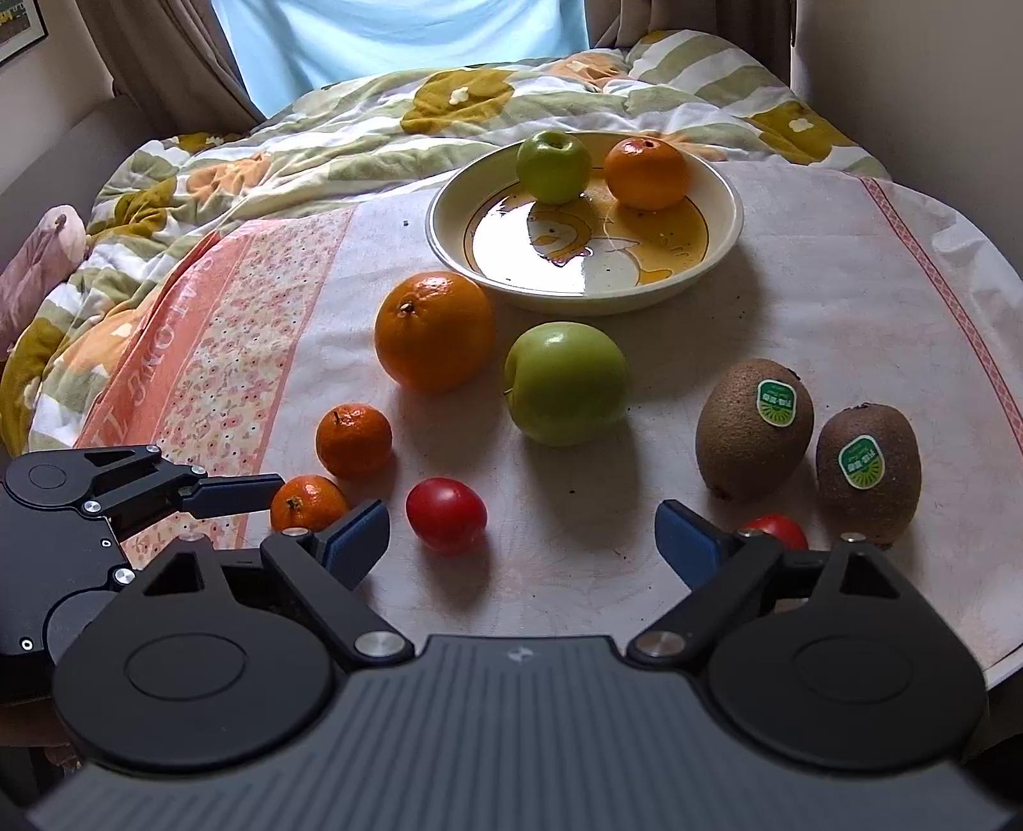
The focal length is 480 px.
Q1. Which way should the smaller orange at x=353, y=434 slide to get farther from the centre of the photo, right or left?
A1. left

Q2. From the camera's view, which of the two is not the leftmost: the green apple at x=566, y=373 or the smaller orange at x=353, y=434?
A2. the green apple

